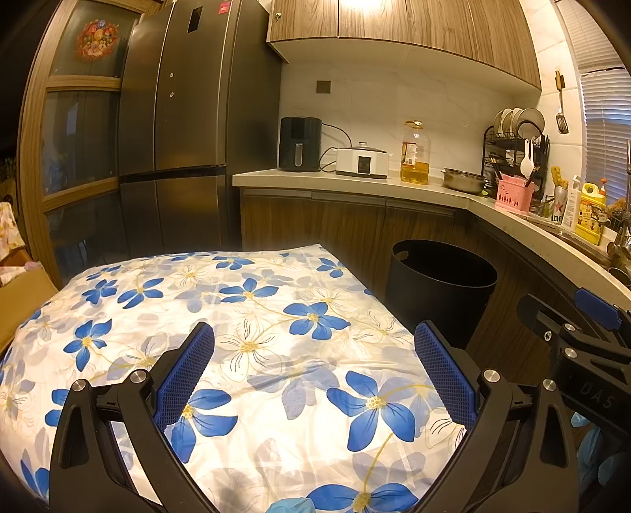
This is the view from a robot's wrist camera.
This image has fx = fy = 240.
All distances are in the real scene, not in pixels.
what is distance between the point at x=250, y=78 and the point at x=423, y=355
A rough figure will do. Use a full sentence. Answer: The distance from the point at x=250, y=78 to the point at x=423, y=355 is 125 cm.
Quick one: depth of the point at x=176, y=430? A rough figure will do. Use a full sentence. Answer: From the lens, the point at x=176, y=430 is about 17 cm away.
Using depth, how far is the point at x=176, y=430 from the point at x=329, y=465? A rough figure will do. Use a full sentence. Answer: The distance separating the point at x=176, y=430 and the point at x=329, y=465 is roughly 15 cm.
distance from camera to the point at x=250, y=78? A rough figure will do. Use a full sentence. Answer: The distance from the camera to the point at x=250, y=78 comes out to 89 cm.
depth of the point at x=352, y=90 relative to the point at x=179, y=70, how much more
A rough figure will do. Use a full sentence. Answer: The front-to-back separation from the point at x=179, y=70 back to the point at x=352, y=90 is 52 cm.
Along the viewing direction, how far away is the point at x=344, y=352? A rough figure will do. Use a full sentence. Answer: Along the camera's viewing axis, the point at x=344, y=352 is 30 cm out.
